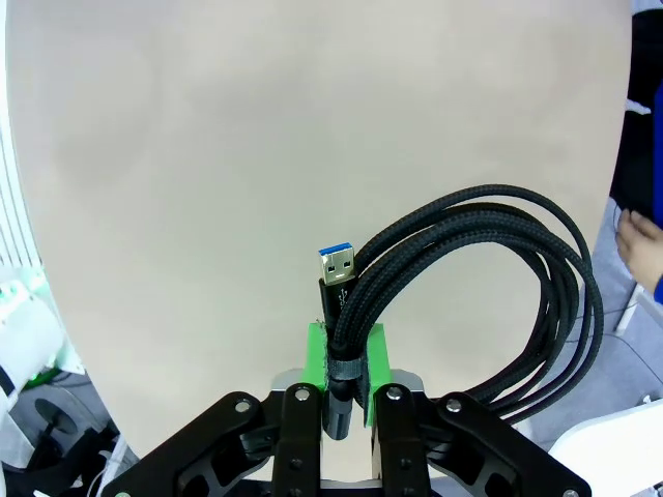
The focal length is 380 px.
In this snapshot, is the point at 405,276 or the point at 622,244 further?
the point at 622,244

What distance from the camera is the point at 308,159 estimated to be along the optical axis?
0.289 m

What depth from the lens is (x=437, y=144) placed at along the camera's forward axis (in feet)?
0.924

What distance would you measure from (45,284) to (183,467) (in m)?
0.631

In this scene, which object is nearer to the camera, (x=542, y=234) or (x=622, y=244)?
(x=542, y=234)

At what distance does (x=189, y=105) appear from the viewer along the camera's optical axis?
266mm

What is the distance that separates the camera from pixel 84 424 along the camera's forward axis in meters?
2.026

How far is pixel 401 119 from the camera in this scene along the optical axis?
27.3cm

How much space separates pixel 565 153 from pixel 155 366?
1.598 feet

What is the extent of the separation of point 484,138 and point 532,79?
69 mm

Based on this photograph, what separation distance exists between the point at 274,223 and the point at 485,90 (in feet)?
0.678

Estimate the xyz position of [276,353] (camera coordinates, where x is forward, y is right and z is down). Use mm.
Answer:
(383, -60, 101)

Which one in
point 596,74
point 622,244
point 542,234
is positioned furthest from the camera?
point 622,244

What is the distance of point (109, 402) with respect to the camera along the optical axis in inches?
17.38

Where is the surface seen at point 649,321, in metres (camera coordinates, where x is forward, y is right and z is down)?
(1.494, 1.728, 0.348)

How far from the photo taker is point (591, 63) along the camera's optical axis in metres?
0.239

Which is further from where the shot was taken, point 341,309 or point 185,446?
point 341,309

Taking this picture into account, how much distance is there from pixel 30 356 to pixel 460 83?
720mm

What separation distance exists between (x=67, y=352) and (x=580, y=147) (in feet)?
2.792

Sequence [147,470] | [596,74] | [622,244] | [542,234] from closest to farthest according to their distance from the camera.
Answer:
[147,470], [542,234], [596,74], [622,244]

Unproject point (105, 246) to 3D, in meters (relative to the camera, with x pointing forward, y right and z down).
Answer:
(0.325, -0.227, -0.011)

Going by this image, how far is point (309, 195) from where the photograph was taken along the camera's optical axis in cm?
30.3

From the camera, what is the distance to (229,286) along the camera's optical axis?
13.56 inches
